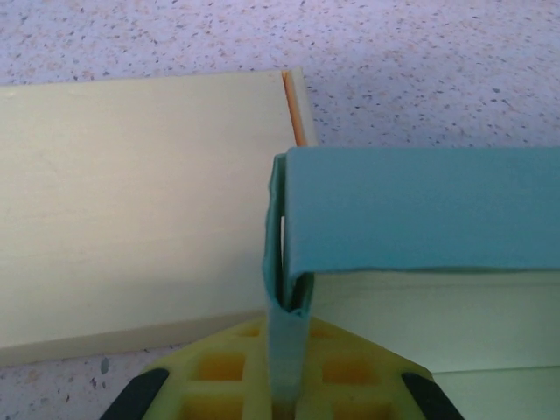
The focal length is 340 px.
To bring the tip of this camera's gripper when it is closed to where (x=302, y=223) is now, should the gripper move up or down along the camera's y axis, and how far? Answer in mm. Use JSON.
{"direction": "up", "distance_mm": 32}

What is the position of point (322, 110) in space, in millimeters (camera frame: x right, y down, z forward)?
(24, -56, 194)

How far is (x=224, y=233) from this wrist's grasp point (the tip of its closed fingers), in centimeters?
7.2

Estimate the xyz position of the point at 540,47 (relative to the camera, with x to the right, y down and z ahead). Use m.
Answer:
(0.177, -0.110, 0.230)

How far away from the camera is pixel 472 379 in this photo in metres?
0.136

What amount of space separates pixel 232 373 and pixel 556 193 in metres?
0.076

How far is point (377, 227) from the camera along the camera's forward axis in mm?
61

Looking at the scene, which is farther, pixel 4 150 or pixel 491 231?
pixel 4 150

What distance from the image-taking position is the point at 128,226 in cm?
15.5

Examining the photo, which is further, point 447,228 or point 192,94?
point 192,94

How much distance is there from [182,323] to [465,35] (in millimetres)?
252

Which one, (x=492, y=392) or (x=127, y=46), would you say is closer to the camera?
(x=492, y=392)

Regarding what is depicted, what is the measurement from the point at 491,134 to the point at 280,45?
0.137 meters

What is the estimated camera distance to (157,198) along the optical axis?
0.530 feet

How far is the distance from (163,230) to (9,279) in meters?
0.065

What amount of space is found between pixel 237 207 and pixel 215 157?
0.031 metres

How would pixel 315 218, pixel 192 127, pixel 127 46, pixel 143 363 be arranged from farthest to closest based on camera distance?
pixel 127 46, pixel 192 127, pixel 143 363, pixel 315 218

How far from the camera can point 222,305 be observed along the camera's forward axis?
0.142 m

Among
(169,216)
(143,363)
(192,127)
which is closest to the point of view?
(143,363)

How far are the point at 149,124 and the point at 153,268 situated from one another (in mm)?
78

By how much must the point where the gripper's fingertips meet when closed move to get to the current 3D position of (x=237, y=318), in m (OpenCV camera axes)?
(-0.019, 0.011, 0.049)

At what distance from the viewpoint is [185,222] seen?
157mm

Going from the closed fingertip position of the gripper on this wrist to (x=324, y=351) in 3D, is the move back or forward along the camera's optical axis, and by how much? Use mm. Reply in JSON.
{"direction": "back", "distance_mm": 23}

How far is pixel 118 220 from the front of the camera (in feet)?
0.511

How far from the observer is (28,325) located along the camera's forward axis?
0.134 metres

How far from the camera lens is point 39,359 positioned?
0.430 feet

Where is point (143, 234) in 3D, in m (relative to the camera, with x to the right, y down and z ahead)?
(-0.061, 0.011, 0.154)
